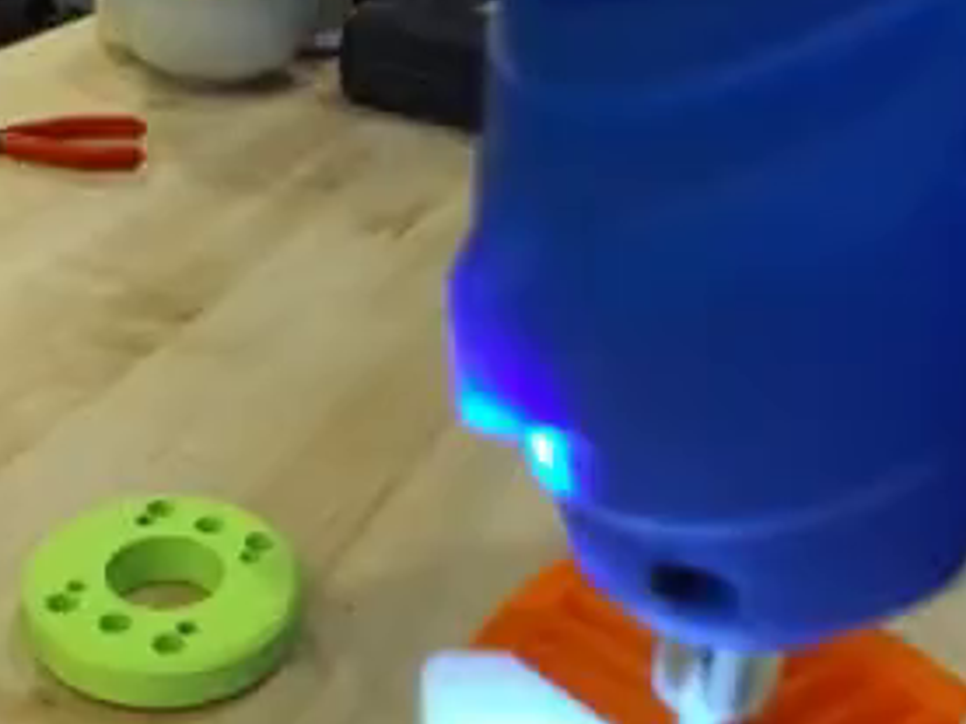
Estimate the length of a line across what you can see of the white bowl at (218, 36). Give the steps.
Actual size ≈ 13.7 cm
Opposite edges: (106, 8), (316, 8)
Apparent size = 316 - 106 = 210 px
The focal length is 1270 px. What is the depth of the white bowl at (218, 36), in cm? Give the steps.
Depth = focal length · actual size / apparent size = 1270 · 13.7 / 210 = 82.9 cm
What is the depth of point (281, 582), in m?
0.410
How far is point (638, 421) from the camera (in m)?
0.085
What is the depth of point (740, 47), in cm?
6.9
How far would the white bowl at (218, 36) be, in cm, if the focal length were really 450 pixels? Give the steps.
Depth = focal length · actual size / apparent size = 450 · 13.7 / 210 = 29.4 cm
